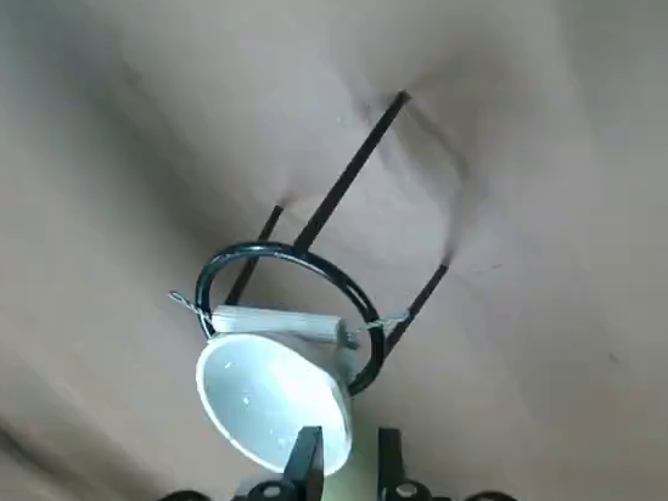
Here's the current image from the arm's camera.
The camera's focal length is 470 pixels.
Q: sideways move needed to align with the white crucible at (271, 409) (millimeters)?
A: 33 millimeters left.
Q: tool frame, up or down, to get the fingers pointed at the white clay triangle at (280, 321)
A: Up.
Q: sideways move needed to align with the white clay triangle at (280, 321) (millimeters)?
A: 27 millimeters left.
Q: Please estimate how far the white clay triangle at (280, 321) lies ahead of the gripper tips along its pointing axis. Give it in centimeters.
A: 2.2 centimeters.
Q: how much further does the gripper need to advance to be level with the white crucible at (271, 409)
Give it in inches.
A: 1.2 inches.
